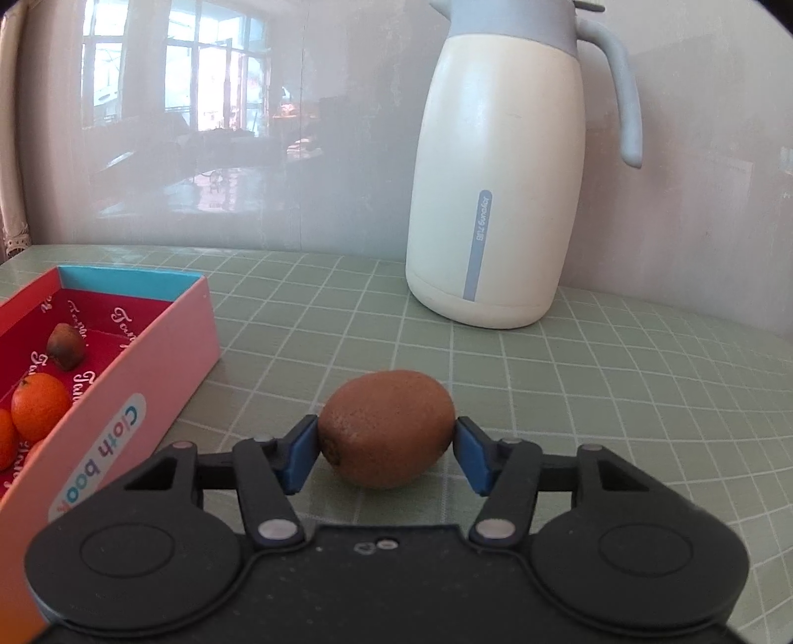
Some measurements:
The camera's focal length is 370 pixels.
shallower of the large brown kiwi at (386, 425) and the white thermos jug at (499, 159)	the large brown kiwi
width of the large brown kiwi at (386, 425) in scene	4.7 centimeters
